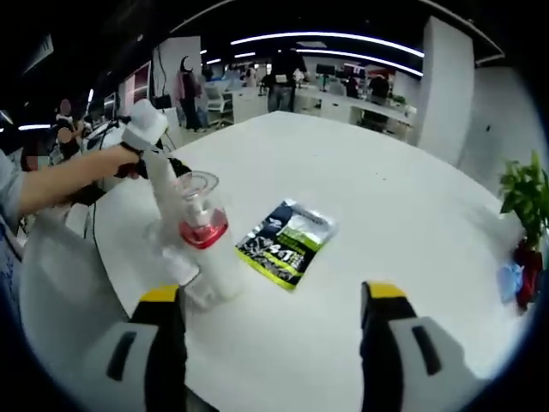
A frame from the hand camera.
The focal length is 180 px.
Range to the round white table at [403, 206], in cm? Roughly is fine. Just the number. 35
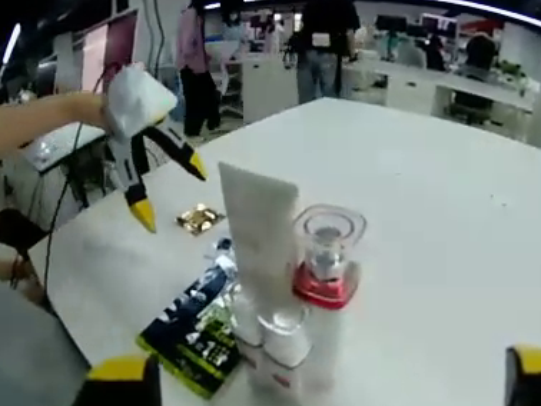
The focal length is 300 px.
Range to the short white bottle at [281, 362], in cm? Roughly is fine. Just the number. 18
